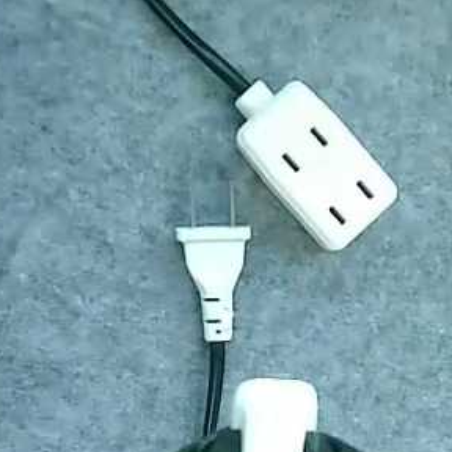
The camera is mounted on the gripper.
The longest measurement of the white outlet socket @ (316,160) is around 5.8 cm.
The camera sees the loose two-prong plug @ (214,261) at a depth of 23.1 cm.
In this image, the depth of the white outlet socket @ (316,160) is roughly 22.2 cm.
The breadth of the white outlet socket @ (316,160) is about 3.1 cm.
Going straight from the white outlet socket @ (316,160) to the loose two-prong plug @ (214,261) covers 4.6 cm.
